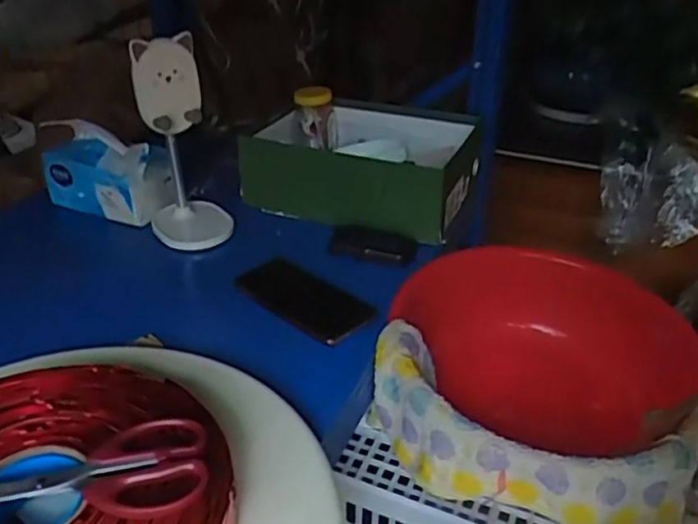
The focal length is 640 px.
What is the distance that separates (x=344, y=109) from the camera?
1016 mm

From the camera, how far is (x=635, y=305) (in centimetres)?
78.6

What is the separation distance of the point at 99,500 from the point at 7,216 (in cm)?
84.1

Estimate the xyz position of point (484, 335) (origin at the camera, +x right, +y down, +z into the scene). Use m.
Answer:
(0.170, 0.092, 0.798)

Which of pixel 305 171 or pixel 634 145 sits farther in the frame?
pixel 634 145

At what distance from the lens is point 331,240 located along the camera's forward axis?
0.846 metres

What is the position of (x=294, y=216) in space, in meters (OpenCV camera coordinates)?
(-0.078, -0.065, 0.907)

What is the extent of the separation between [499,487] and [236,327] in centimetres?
34.5

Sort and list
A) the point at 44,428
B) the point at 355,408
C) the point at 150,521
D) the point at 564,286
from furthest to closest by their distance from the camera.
the point at 564,286 → the point at 355,408 → the point at 44,428 → the point at 150,521

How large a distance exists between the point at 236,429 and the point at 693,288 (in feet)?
3.626

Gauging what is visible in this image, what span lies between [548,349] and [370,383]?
0.905ft

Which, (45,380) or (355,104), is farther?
(355,104)

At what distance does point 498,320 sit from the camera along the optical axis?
0.793 m

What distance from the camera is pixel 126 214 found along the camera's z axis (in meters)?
0.880

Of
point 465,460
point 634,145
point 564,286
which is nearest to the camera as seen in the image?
point 465,460

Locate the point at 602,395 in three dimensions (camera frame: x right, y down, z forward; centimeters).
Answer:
(31.8, 16.7, 79.9)

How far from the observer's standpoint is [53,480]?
425 millimetres

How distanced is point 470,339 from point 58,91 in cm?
94.3

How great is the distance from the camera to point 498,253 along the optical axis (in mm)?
772

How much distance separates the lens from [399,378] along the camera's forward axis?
2.038ft

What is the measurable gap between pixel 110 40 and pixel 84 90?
196mm

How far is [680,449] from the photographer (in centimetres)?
55.3

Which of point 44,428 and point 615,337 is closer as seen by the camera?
point 44,428
